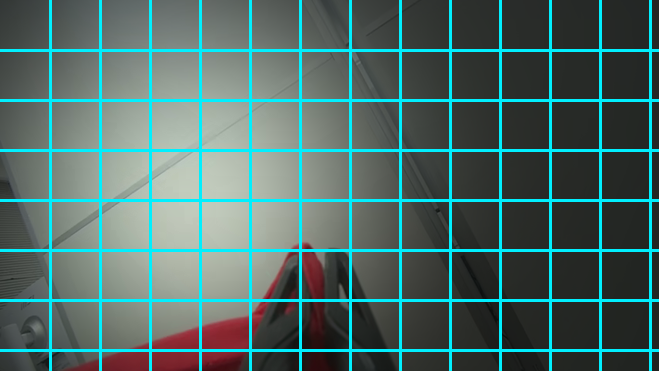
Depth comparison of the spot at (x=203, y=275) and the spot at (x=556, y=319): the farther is the spot at (x=203, y=275).
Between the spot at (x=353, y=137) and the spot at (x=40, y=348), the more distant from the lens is the spot at (x=40, y=348).
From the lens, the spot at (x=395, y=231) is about 75.5cm away.
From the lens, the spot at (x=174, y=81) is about 90.8cm away.
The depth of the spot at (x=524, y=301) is 68.5cm.
